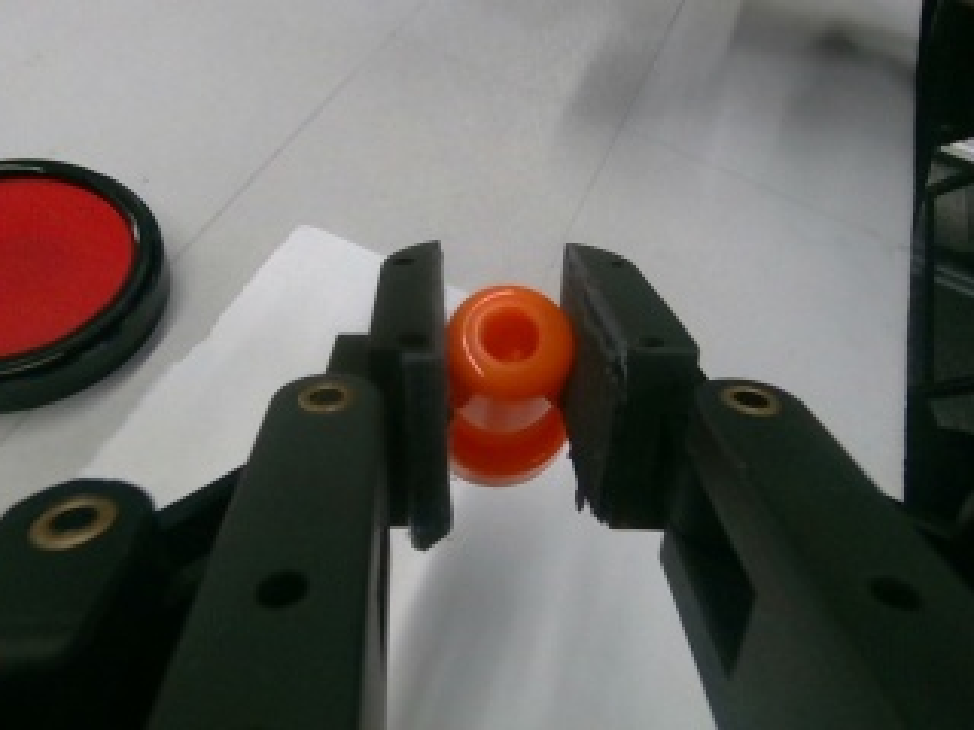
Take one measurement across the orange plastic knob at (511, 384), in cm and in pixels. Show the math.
Real span ~ 3.0 cm
Edge pixels: (511, 287), (511, 482)
Span in the image = 482 - 287 = 195 px
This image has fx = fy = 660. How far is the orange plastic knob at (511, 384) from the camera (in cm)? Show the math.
Distance from the camera = focal length * real span / span in the image = 660 * 3.0 / 195 = 10.2 cm
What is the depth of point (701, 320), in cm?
19.4
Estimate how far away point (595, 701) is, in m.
0.134
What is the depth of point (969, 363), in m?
1.116
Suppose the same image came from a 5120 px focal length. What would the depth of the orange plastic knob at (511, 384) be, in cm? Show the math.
Distance from the camera = focal length * real span / span in the image = 5120 * 3.0 / 195 = 78.8 cm
